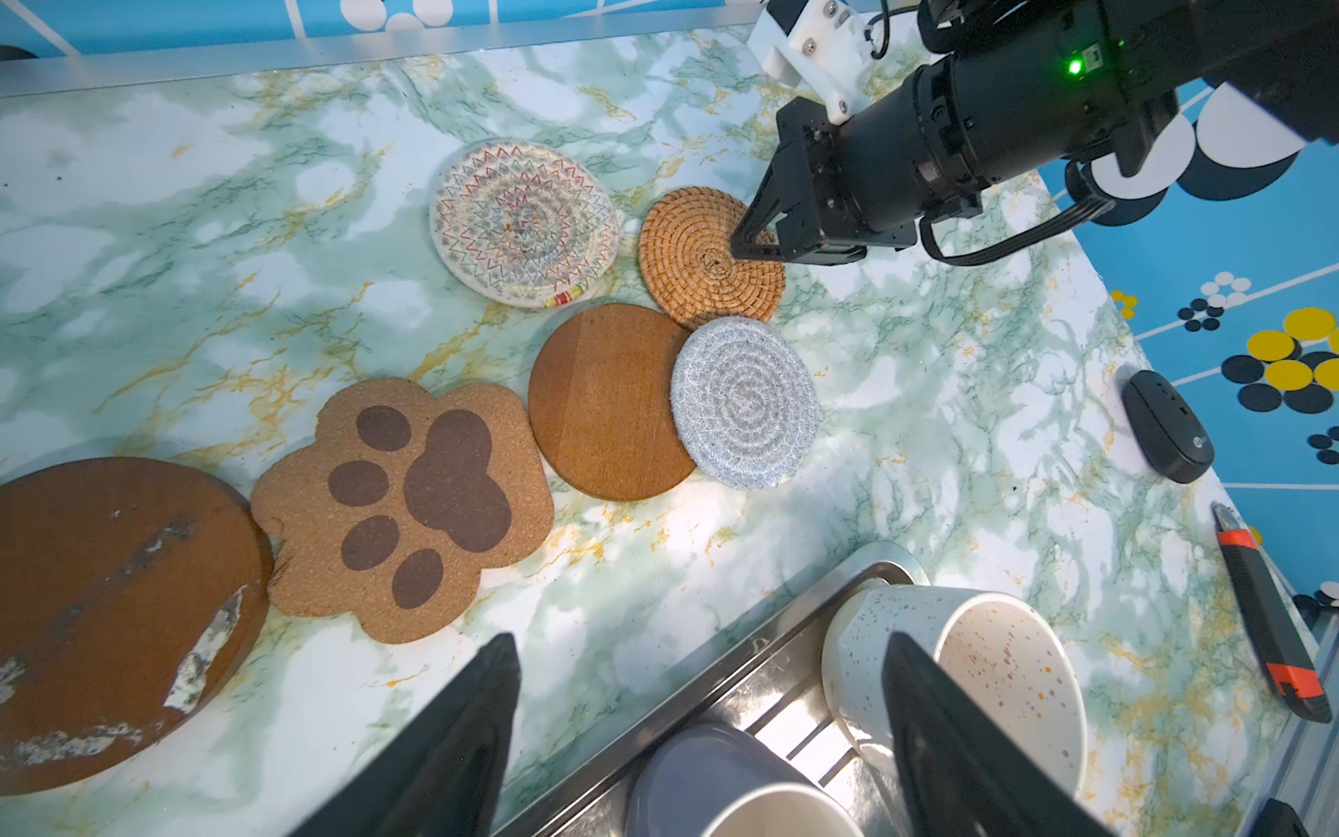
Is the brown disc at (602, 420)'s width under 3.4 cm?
no
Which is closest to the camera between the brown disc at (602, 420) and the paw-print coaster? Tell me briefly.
Pretty sure it's the paw-print coaster.
